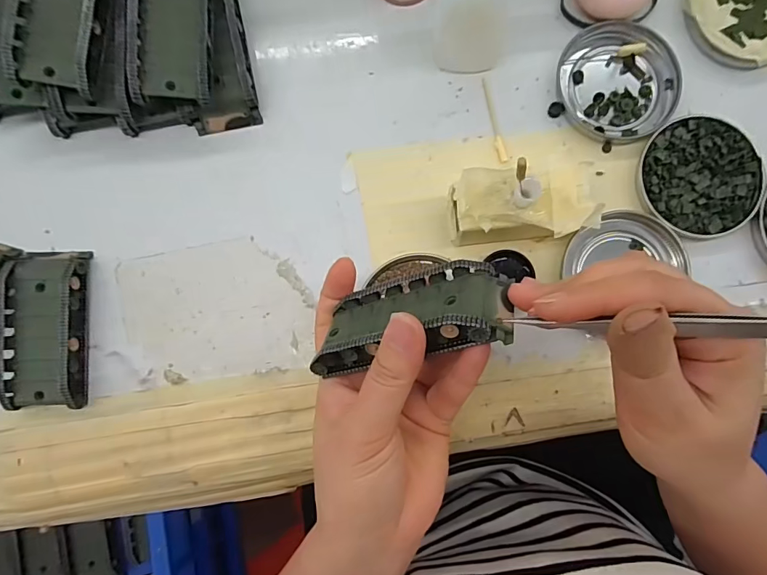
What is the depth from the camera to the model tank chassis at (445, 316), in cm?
21.2
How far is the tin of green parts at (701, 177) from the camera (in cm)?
28.5
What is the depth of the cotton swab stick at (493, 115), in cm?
29.1
